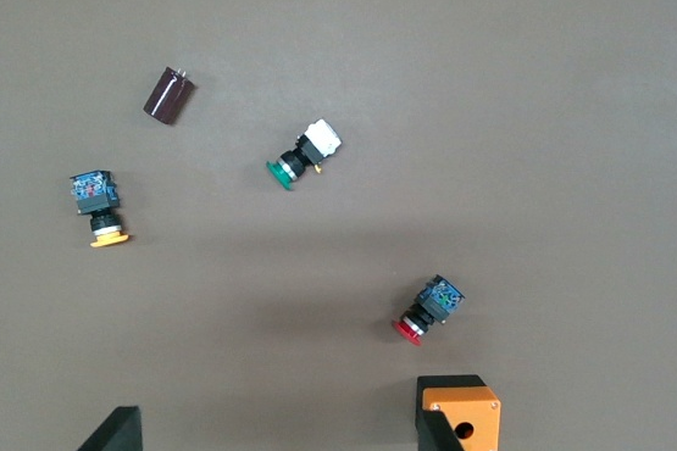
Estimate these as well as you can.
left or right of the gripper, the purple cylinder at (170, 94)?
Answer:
left
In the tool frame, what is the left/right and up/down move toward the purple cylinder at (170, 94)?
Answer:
left 13.3cm / up 17.8cm
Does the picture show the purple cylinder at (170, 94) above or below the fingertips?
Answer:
above
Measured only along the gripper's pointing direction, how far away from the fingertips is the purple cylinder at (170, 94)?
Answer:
about 33.7cm
